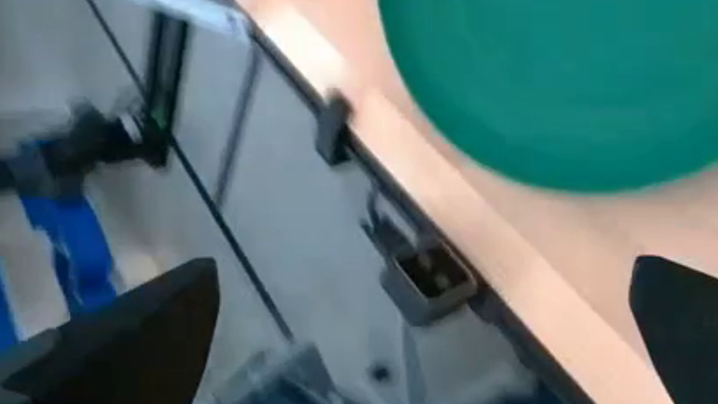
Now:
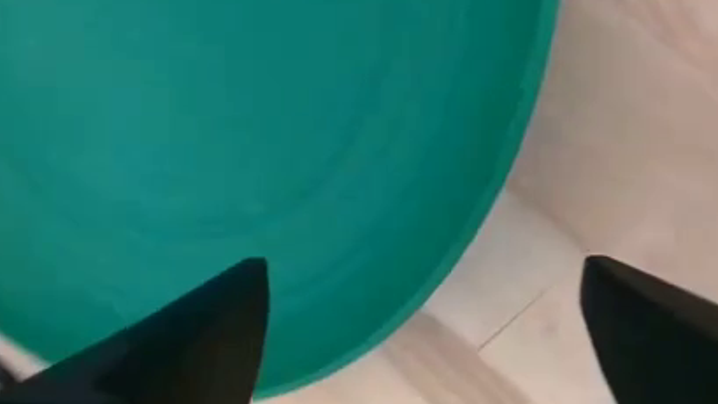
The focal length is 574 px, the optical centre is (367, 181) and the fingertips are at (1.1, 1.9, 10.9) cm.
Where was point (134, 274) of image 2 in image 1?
[572, 129]
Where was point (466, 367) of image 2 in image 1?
out of view
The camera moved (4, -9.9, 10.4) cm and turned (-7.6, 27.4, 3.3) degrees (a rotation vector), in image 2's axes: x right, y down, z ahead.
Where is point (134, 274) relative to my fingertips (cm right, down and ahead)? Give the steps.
In image 1: (572, 129)
Lens distortion: small
Without the rotation = (572, 129) rotated by (7.6, -27.4, -3.3) degrees = (284, 50)
Parallax in y = 50 - 274 = -224 px
Pixels from centre = 50 - 181 = -131 px
Depth = (focal length × move down - pixels from centre × move ahead) / parallax = (574 × (-9.9) - (-131) × 10.4) / (-224) = (-5682.6 - (-1362.4)) / (-224) = -4320.2 / (-224) = 19.3 cm
Right of the camera = (x - centre x) × depth / focal length = (134 - 367) × 19.3 / 574 = -7.8 cm
Down from the camera = (y - centre y) × depth / focal length = (274 - 181) × 19.3 / 574 = 3.1 cm
Offset = (right, down, depth) - fingertips = (-7.8, 3.1, 19.3) - (1.1, 1.9, 10.9) = (-8.9, 1.2, 8.4) cm
Would the fingertips close on that exact spot? no
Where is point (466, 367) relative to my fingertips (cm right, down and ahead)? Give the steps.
In image 1: out of view, so can't triangulate
Depth by eye ≈ 16.9 cm
Right of the camera = (x - centre x) × depth / focal length = (466 - 367) × 16.9 / 574 = 2.9 cm
Down from the camera = (y - centre y) × depth / focal length = (367 - 181) × 16.9 / 574 = 5.5 cm
Offset = (right, down, depth) - fingertips = (2.9, 5.5, 16.9) - (1.1, 1.9, 10.9) = (1.8, 3.6, 6.0) cm
Would the fingertips close on that exact spot? no
